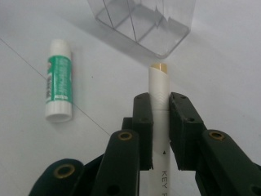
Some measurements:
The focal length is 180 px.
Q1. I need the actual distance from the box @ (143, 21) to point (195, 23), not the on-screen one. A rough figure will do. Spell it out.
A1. nine centimetres

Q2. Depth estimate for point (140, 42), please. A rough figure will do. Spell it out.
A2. twenty-two centimetres

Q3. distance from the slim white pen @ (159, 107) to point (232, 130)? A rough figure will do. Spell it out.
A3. eleven centimetres

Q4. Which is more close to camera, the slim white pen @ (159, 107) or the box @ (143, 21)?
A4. the slim white pen

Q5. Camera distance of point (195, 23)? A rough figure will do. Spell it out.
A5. twenty-two centimetres

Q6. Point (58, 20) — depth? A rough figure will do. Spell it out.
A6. twenty-seven centimetres

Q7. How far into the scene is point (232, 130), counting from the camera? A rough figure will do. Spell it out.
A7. sixteen centimetres

